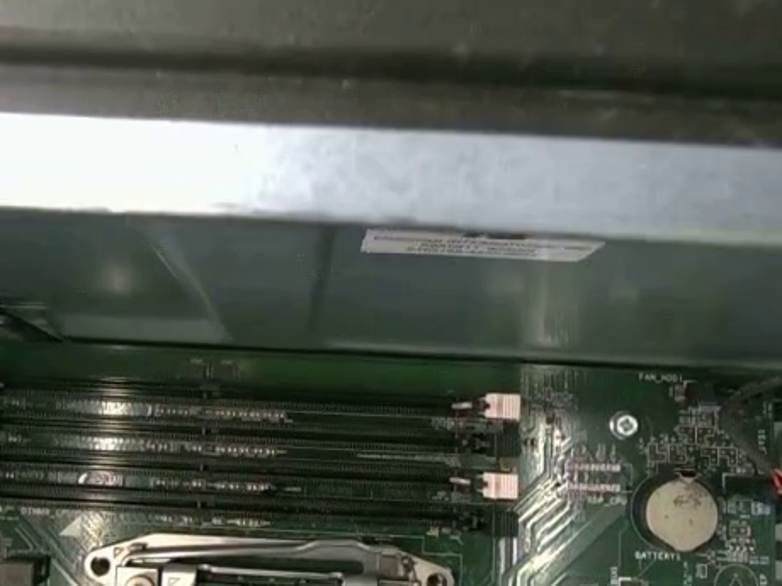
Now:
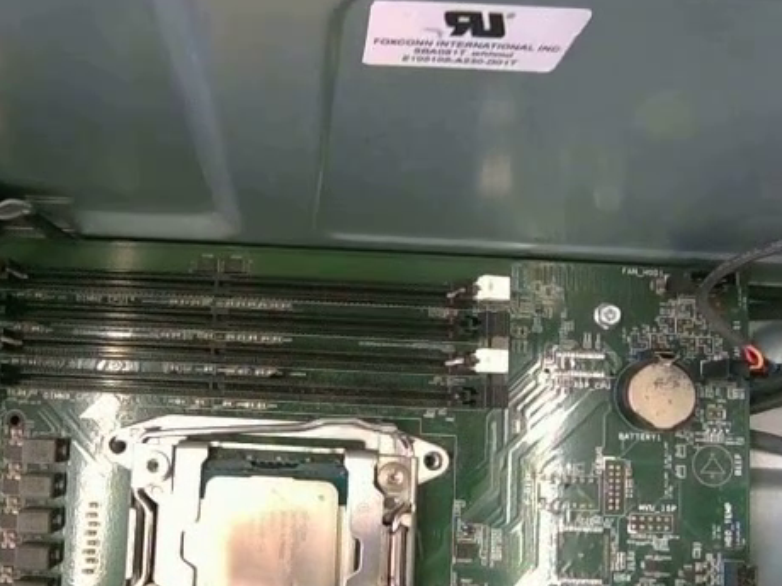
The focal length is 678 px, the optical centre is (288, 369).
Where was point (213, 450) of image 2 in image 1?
[201, 574]
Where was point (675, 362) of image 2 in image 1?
[697, 479]
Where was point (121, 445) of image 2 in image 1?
[104, 565]
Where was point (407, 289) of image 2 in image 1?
[409, 398]
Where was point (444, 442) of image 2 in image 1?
[449, 562]
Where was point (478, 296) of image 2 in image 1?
[486, 413]
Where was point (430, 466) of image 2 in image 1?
out of view
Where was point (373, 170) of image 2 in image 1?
[372, 308]
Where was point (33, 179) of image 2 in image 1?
[4, 297]
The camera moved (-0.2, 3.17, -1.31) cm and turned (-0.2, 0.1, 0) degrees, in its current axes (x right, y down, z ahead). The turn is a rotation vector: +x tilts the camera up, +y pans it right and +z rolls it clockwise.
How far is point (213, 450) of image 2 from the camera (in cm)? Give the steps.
Match in image 1: (201, 574)
Lens distortion: small
With the camera's turn undone = (201, 574) rotated by (0.2, -0.1, 0) degrees = (200, 571)
Disparity in y = 571 - 450 = 121 px
Pixels from centre = 571 - 369 = 202 px
Depth = (focal length * move down - pixels from centre * move ahead) / disparity = (678 * 3.17 - 202 * (-1.31)) / 121 = (2149.26 - (-264.62)) / 121 = 2413.88 / 121 = 19.9 cm
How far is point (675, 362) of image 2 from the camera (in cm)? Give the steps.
Match in image 1: (697, 479)
Lens distortion: small
With the camera's turn undone = (697, 479) rotated by (0.2, -0.1, 0) degrees = (695, 476)
Disparity in y = 476 - 362 = 114 px
Pixels from centre = 476 - 369 = 107 px
Depth = (focal length * move down - pixels from centre * move ahead) / disparity = (678 * 3.17 - 107 * (-1.31)) / 114 = (2149.26 - (-140.17)) / 114 = 2289.43 / 114 = 20.1 cm
